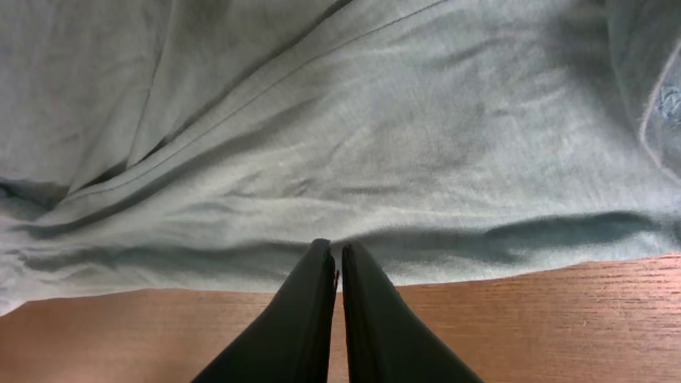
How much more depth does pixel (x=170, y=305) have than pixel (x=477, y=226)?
5.0in
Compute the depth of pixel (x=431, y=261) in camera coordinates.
6.4in
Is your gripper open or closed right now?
My gripper looks closed or very nearly closed, with its two dark fingertips almost touching.
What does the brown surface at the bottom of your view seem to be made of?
Wood, or a wood-look material.
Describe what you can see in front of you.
A grey piece of cloth, possibly a garment, is spread across a brown surface with visible wood grain. The cloth has some wrinkles and seams, and part of it is folded at the right edge. My two dark gripper fingers reach in from the bottom of the view, with their tips near the cloth's lower edge.
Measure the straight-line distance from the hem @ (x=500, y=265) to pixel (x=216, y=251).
6.6in
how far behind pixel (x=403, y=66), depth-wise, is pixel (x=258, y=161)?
1.6in
